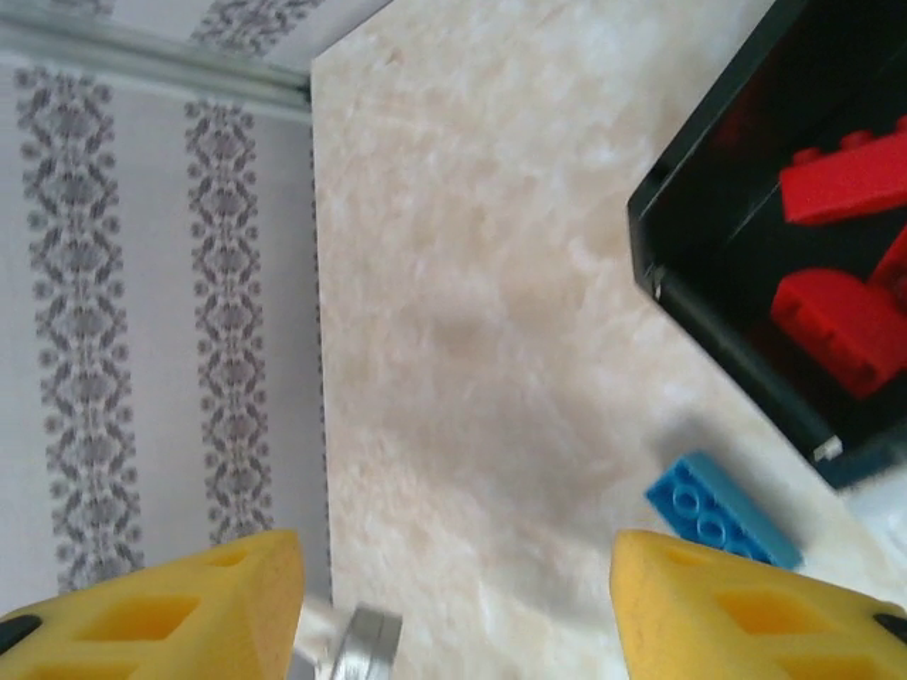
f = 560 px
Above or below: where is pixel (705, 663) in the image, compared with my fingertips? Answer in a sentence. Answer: Pixel (705, 663) appears below the fingertips in the image.
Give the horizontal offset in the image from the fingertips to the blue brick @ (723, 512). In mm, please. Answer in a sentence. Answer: Measured left/right from the fingertips, the blue brick @ (723, 512) sits 123 mm to the right.
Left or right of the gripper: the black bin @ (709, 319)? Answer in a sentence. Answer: Horizontally, the black bin @ (709, 319) is offset from the gripper to the right.
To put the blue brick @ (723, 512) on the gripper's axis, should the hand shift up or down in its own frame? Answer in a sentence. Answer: In the gripper's own frame, the vertical direction toward the blue brick @ (723, 512) is down.
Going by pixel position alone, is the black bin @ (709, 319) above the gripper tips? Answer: Yes.
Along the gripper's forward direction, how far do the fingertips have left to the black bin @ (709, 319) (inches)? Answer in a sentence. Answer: The black bin @ (709, 319) lies ahead of the gripper tips, along the gripper axis, by 5.5 in.
